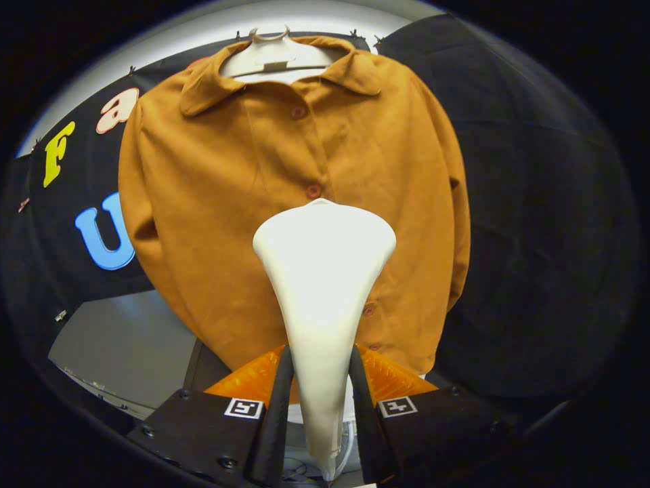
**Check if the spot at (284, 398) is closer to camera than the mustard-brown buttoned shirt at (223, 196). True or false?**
True

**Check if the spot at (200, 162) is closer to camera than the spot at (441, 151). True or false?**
True

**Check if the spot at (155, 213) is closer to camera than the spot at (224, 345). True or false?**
True

